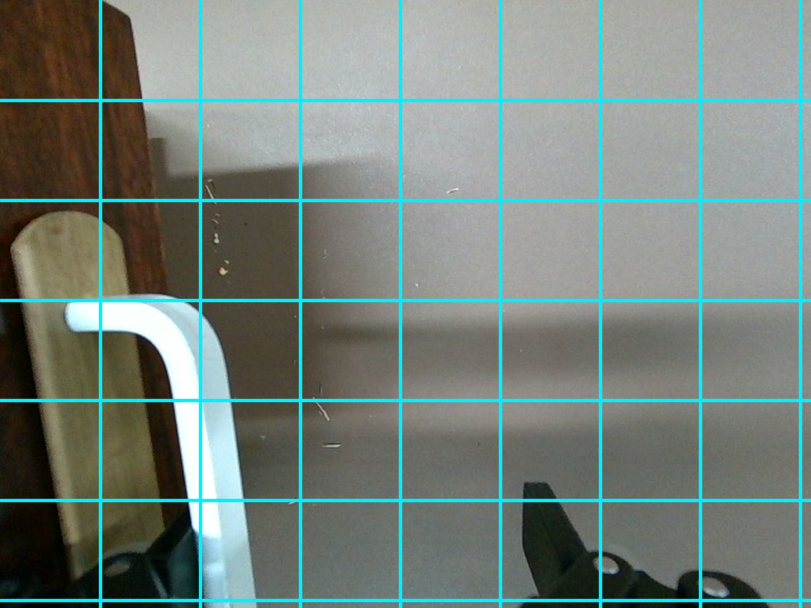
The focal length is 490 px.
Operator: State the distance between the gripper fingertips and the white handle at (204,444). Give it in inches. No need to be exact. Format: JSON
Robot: {"answer_in": 3}
